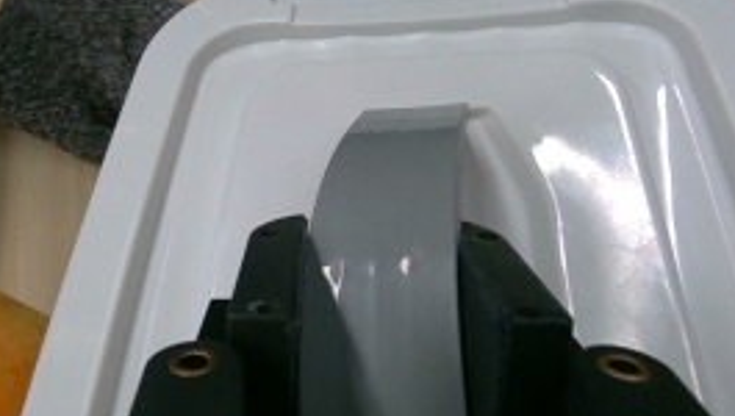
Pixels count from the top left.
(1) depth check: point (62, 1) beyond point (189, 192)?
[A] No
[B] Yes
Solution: B
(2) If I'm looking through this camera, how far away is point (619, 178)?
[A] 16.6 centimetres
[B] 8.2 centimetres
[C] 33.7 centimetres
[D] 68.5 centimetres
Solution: A
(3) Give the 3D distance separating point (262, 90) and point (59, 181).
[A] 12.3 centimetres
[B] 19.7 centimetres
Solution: B
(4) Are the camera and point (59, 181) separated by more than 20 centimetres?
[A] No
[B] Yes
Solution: B
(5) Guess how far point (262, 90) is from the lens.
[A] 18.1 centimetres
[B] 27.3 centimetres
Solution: A
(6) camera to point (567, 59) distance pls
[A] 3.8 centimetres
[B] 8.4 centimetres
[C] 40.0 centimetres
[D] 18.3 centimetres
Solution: D
